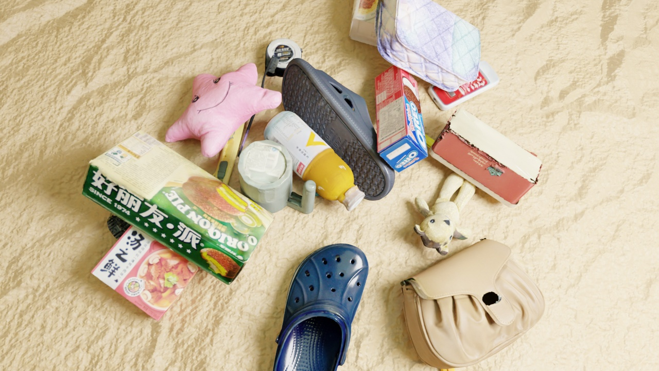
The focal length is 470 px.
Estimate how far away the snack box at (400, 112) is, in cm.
75.9
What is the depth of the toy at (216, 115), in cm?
77.0
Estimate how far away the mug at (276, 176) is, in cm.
71.8
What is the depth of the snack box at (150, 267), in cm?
67.1
